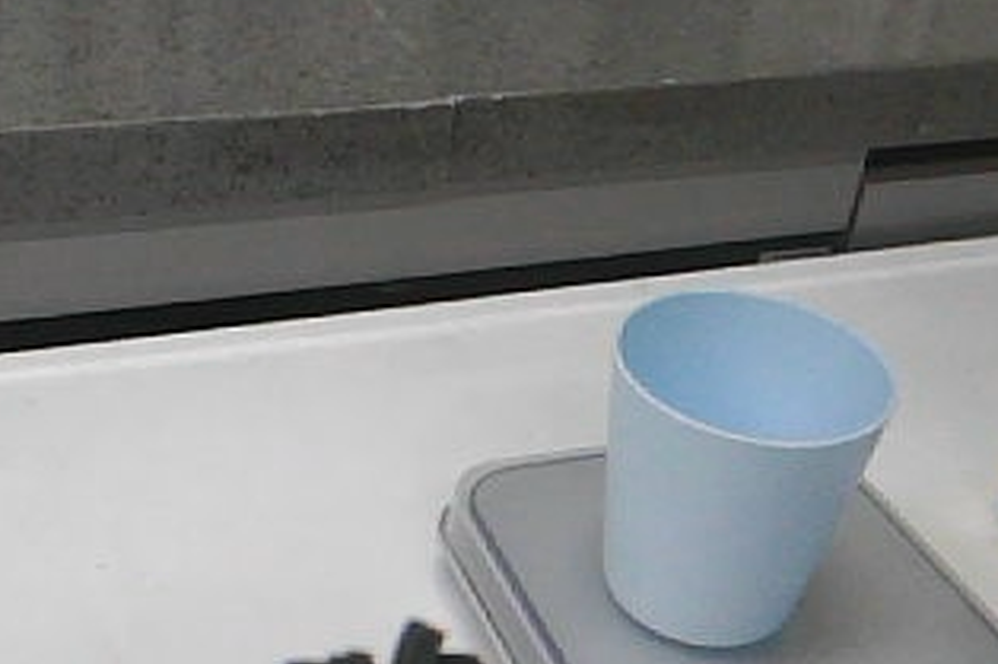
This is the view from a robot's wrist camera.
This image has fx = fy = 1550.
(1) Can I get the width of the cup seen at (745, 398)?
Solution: 65 mm.
